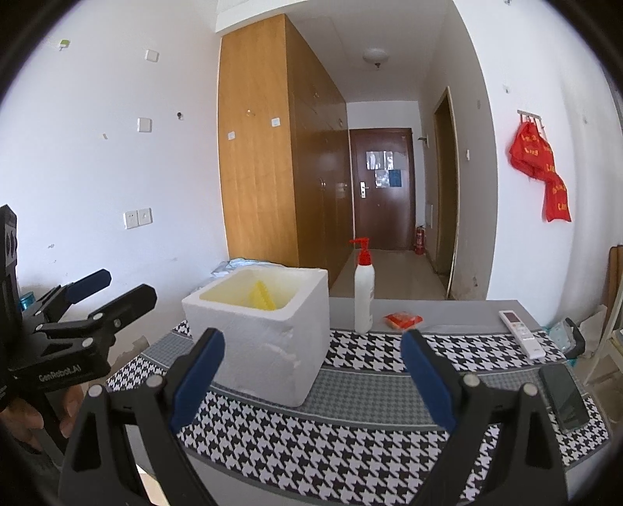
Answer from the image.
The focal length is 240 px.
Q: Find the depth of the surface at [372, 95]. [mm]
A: approx. 2949 mm
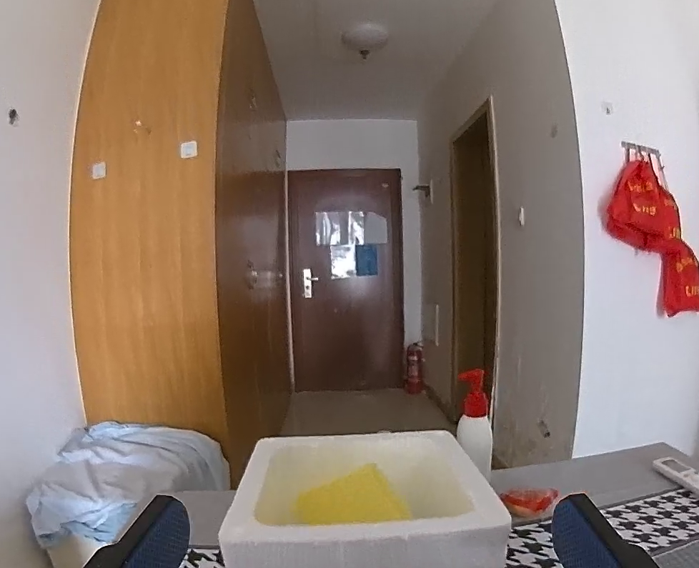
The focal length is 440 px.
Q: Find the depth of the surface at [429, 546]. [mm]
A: approx. 215 mm
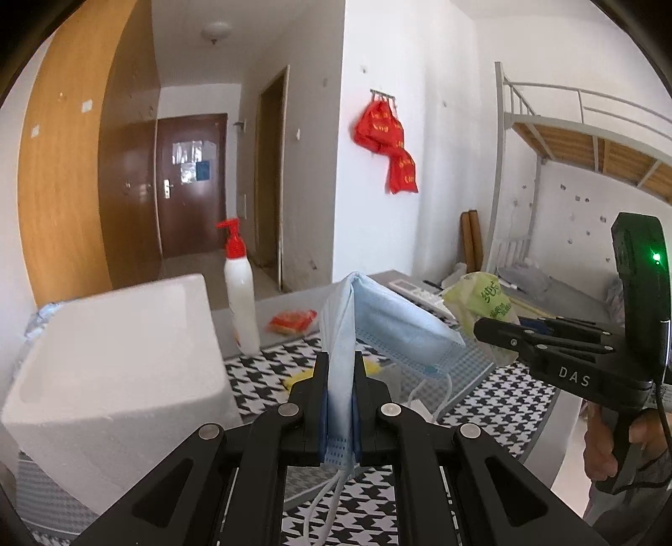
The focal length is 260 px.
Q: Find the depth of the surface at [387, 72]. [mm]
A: approx. 1175 mm
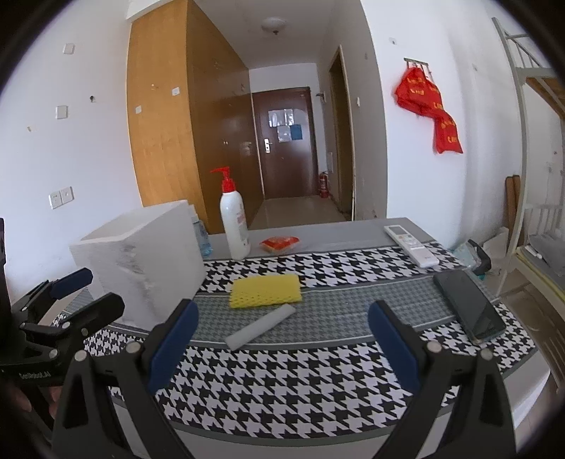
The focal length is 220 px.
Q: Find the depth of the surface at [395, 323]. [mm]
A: approx. 82 mm
